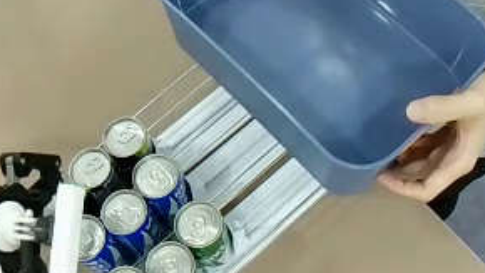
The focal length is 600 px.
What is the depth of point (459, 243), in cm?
70.1
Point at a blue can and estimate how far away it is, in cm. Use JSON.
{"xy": [136, 230], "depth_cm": 64.0}
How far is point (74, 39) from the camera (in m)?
0.92
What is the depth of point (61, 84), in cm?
89.3
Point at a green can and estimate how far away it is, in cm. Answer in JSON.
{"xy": [203, 233], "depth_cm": 62.3}
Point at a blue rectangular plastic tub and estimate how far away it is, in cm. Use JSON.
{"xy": [296, 7], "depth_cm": 61.5}
